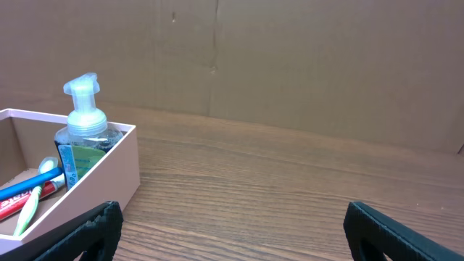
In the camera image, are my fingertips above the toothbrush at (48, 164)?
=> No.
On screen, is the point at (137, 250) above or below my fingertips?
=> In the image, the point at (137, 250) is below the fingertips.
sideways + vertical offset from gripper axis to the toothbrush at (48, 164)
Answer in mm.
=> Go 261 mm left and 113 mm down.
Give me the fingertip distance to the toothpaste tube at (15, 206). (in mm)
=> The toothpaste tube at (15, 206) is 334 mm away.
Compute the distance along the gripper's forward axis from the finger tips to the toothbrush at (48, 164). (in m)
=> About 0.209 m, forward only.
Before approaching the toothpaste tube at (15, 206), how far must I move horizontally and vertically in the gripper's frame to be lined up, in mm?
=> Go 266 mm left and 135 mm down.
